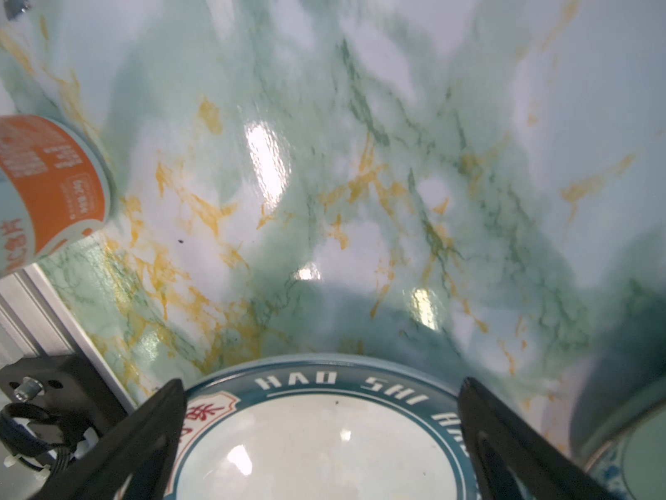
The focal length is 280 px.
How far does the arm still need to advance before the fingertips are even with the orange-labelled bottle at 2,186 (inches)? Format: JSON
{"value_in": 0.4}
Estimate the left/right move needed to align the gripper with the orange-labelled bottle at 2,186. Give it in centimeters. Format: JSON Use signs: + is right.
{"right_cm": -8.5}
